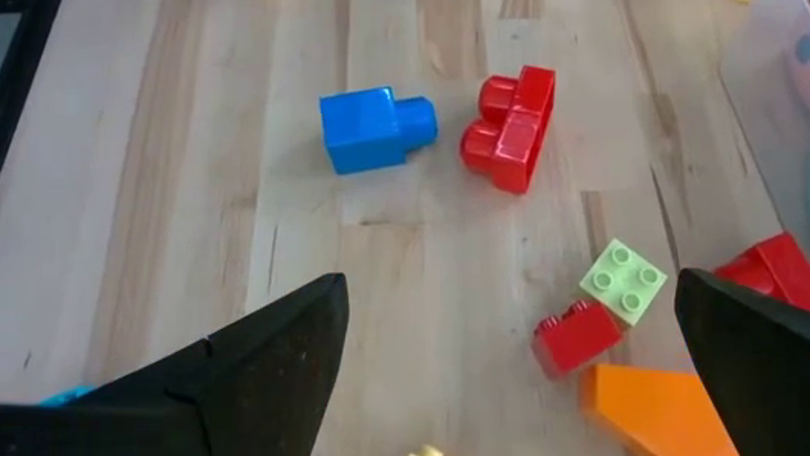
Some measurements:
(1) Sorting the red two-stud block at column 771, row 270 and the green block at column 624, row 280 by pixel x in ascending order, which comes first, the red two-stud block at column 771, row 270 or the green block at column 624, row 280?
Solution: The green block.
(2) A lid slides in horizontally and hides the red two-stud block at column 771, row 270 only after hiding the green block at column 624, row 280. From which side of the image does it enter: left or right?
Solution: Left.
